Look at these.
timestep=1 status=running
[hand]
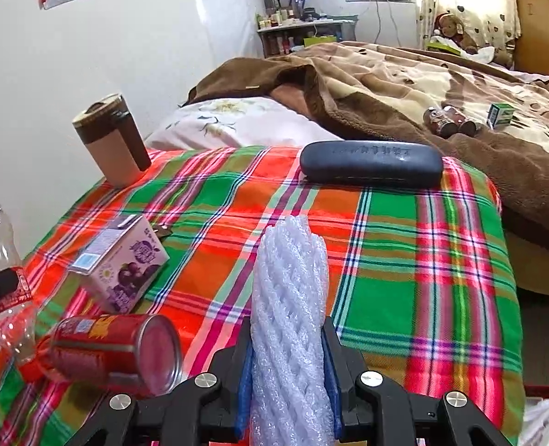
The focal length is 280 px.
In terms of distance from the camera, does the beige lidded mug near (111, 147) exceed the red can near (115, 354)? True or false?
True.
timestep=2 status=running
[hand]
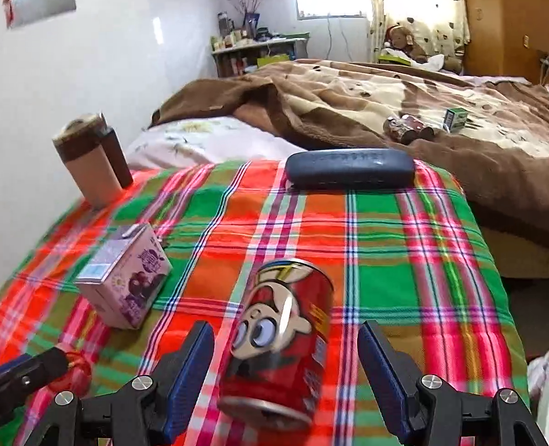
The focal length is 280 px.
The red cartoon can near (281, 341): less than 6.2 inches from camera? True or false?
True.
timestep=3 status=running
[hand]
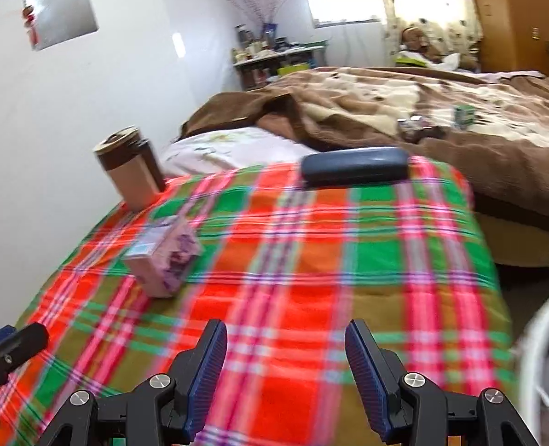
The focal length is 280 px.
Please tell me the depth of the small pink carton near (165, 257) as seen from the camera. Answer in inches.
9.7 inches.
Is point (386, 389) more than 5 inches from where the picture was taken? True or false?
False.
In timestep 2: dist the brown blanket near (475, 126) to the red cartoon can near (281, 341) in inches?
33.1 inches.
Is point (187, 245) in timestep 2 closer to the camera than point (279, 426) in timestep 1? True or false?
False.
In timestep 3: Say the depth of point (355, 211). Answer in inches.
11.6 inches.
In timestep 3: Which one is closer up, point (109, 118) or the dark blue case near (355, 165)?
The dark blue case near (355, 165).
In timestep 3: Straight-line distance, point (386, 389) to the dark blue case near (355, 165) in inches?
12.1 inches.
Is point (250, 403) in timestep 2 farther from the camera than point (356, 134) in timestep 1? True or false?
False.
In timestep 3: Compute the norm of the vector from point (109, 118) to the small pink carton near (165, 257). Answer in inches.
52.9 inches.
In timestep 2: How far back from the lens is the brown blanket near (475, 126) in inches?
24.9 inches.
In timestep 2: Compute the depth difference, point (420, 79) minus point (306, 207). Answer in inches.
33.4 inches.
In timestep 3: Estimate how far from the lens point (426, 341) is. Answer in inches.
6.1 inches.
